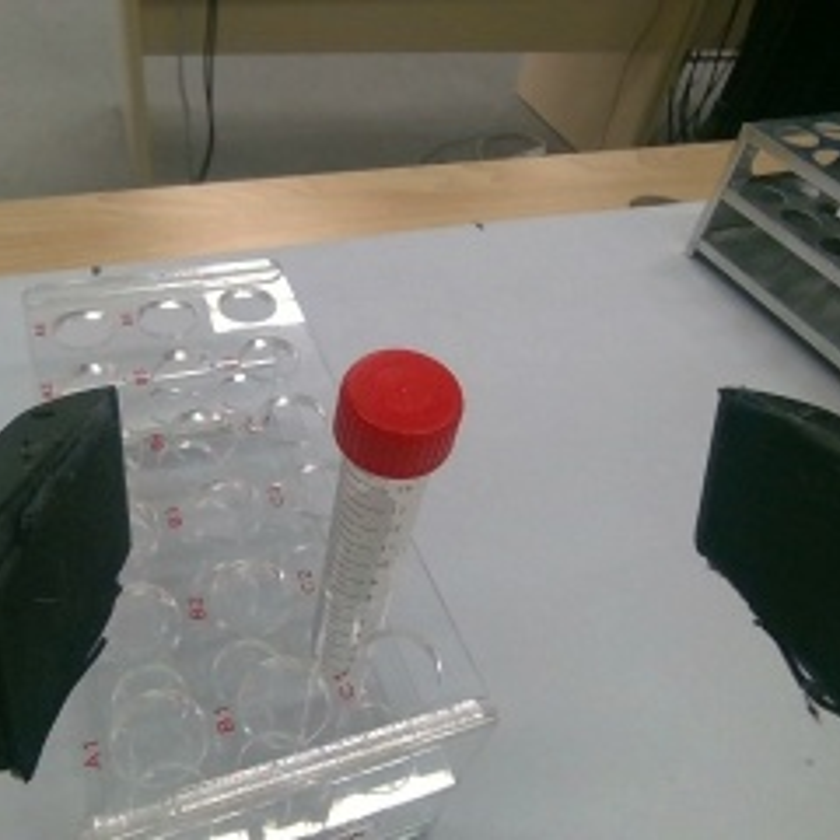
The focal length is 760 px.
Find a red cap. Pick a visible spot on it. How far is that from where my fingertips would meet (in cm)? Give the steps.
Where the fingertips would meet: at (403, 433), depth ~ 11.2 cm
Red cap: at (400, 407), depth ~ 12.4 cm
Ahead = object depth - fingertip depth = 12.4 - 11.2 = 1.2 cm
Right of the fingertips ~ 0.1 cm
Down from the fingertips ~ -0.4 cm
Total distance = sqrt(ahead**2 + right**2 + down**2) = sqrt(1.2**2 + 0.1**2 + (-0.4)**2) = 1.3 cm
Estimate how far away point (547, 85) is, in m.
2.09
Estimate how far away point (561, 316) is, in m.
0.36
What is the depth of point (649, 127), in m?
1.75
